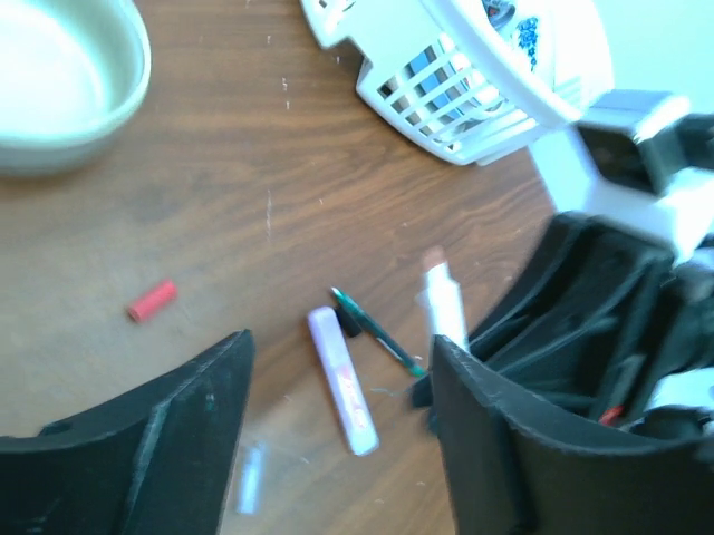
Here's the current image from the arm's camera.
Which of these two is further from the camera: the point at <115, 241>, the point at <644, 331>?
The point at <115, 241>, it's more distant.

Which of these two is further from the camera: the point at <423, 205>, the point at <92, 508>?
The point at <423, 205>, it's more distant.

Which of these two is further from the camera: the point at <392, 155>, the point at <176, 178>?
The point at <392, 155>, it's more distant.

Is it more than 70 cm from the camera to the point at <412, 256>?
no

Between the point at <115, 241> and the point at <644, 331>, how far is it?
Around 30.2 cm, point to point.

